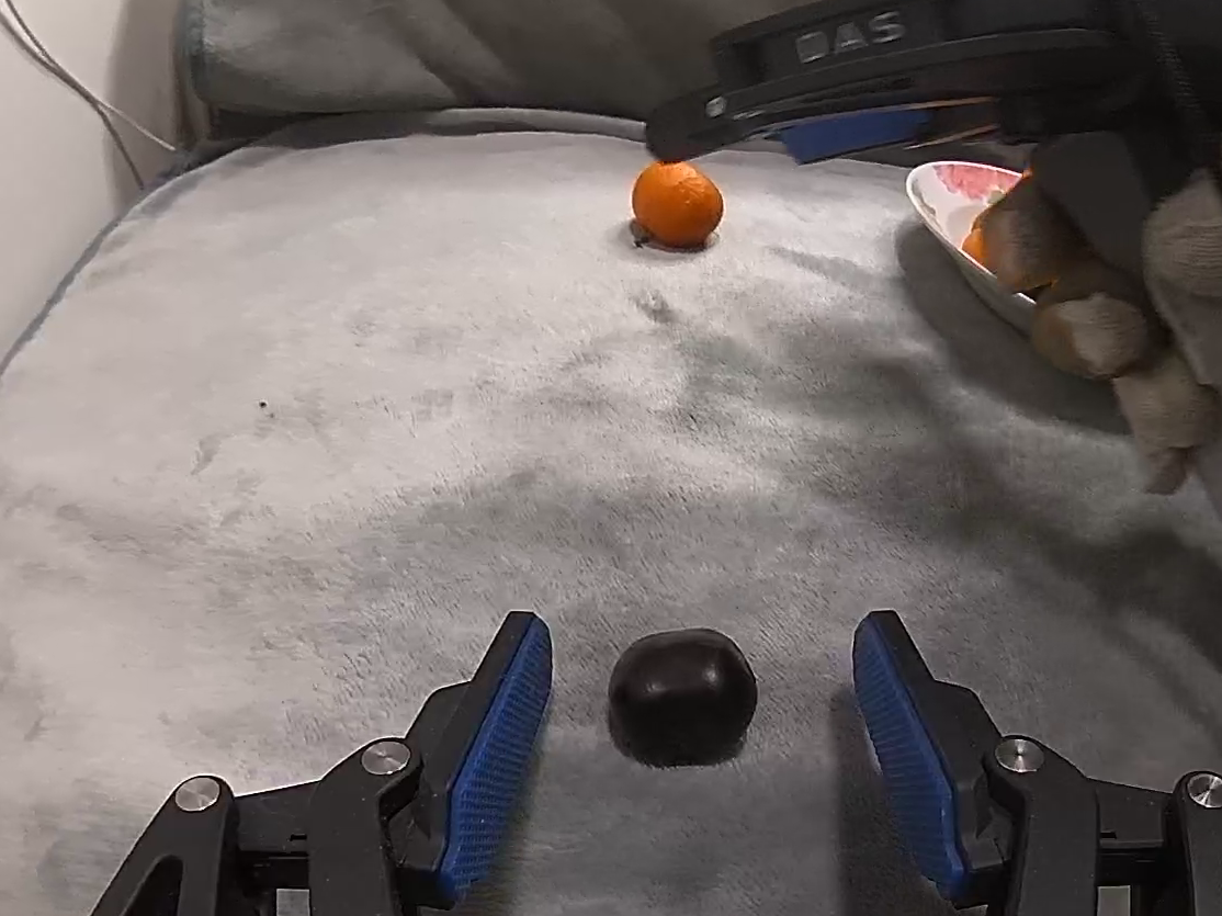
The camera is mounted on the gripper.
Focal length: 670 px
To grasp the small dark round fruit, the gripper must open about 3 cm.
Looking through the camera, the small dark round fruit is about 11 cm away.
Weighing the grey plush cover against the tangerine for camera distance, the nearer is the grey plush cover.
